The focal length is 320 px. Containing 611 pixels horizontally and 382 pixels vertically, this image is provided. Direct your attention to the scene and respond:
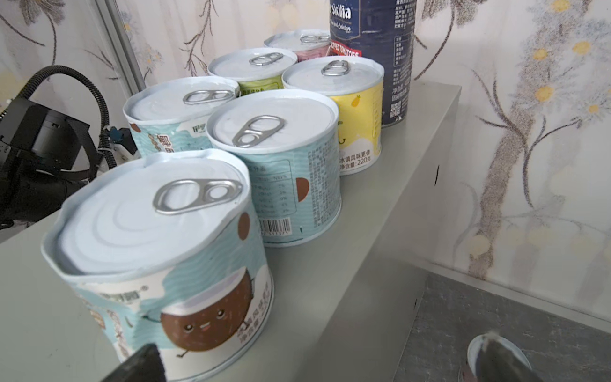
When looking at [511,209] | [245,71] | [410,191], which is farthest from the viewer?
[511,209]

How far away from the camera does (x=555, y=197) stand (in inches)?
18.29

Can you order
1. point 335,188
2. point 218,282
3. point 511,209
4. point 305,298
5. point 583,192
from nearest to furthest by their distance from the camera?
point 218,282, point 305,298, point 335,188, point 583,192, point 511,209

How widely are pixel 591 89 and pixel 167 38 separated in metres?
0.75

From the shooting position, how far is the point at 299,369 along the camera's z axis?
0.439ft

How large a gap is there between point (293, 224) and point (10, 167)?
35.2 centimetres

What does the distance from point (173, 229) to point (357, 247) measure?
0.10 meters

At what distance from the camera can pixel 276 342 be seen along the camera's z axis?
0.470ft

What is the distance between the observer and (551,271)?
0.52 m

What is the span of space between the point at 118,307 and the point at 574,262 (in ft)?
2.08

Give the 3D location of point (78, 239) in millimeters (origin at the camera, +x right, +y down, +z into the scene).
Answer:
(-80, 16, 117)

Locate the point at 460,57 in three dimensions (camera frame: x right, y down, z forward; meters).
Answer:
(0.220, -0.178, 0.435)

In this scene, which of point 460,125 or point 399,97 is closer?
point 399,97

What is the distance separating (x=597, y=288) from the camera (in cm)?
49.5

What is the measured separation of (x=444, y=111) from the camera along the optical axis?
304 mm

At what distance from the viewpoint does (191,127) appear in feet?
0.63

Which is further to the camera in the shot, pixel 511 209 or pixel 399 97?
pixel 511 209

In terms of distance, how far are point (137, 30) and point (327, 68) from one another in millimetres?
657

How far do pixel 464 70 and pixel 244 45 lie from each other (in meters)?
0.39

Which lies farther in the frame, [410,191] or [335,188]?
[410,191]

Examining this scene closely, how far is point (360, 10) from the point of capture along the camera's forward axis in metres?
0.23

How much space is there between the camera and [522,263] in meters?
0.54

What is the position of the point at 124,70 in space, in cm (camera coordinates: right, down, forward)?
(-42.9, -26.9, 76.5)
